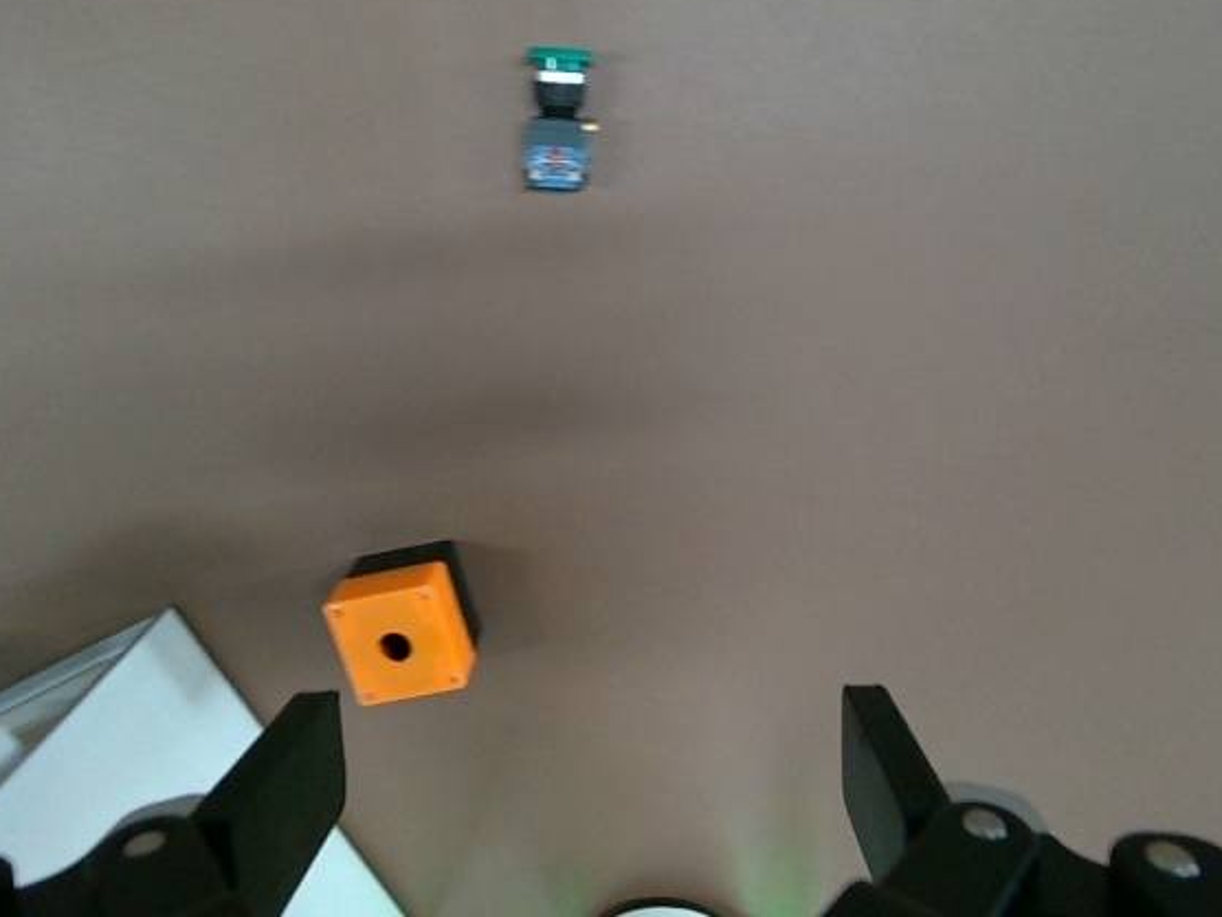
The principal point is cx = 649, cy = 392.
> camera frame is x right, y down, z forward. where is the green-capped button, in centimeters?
[-5.0, -15.5, 48.4]
